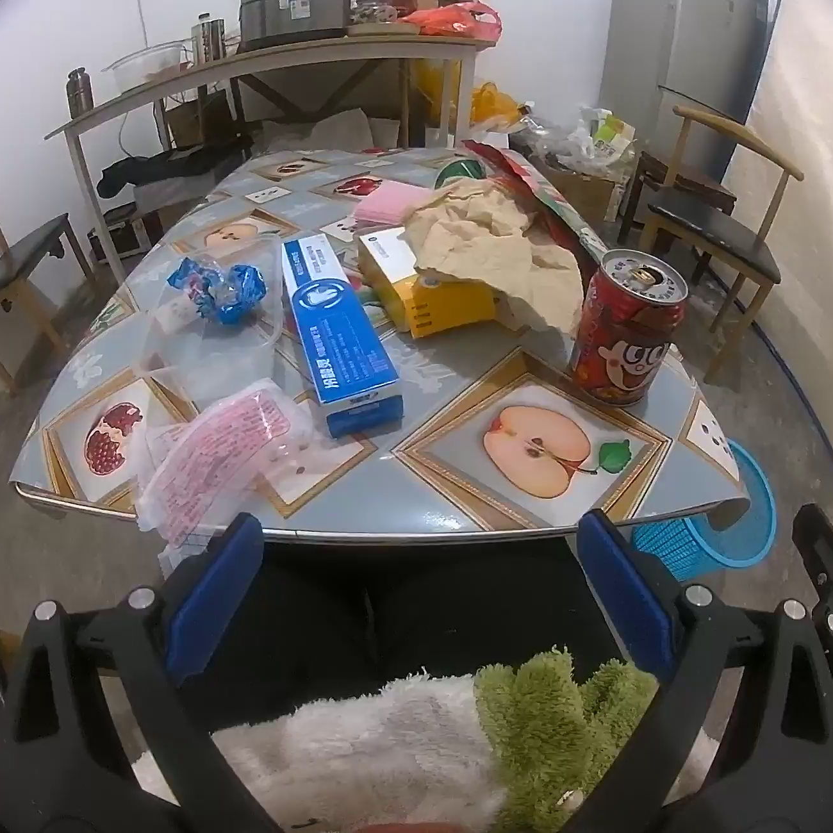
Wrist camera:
Would getting the blue wrapper located at (x=221, y=288) to the pink-printed plastic bag located at (x=214, y=455) involve moving it closer to the camera or farther from the camera?
closer
Which way across the photo must the yellow box located at (x=419, y=288) be dragged so that it reaches the blue wrapper located at (x=221, y=288)? Answer right or left.
left
What is the camera-frame offset (left/right, up/down, forward/back) of the yellow box located at (x=419, y=288) relative to the red drink can located at (x=626, y=327)? Give it in centimeters. Use signs: + is right and down and forward.
[-12.1, -4.0, +7.4]
